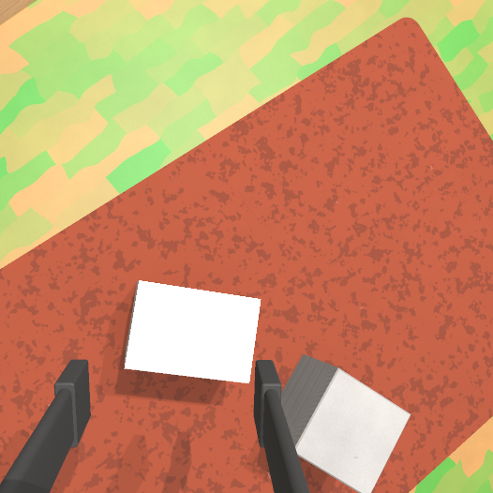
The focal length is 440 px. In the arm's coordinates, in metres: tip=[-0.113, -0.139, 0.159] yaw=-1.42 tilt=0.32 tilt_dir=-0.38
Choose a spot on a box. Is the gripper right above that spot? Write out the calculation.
Box: at (191, 333)
Going straight down, the gripper lands at: (159, 358)
Error right in the picture ≈ 0.016 m
Error up in the picture ≈ 0.012 m
Picture right, in the arm's axes = (cos(yaw), sin(yaw)) = (cos(-1.42), sin(-1.42)) = (0.150, -0.989)
Picture up, in the arm's axes = (-sin(yaw), cos(yaw)) = (0.989, 0.150)
Move = error right * picture right + error up * picture up = 0.016 * (0.150, -0.989) + 0.012 * (0.989, 0.150) = (0.014, -0.014) m
New position = tip + move = (-0.113, -0.139) + (0.014, -0.014) = (-0.099, -0.153) m
Length of the move = sqrt(0.014^2 + (-0.014)^2) = 0.01980 m
Lined up (within 0.02 m)? 0.01980 < 0.02, so yes
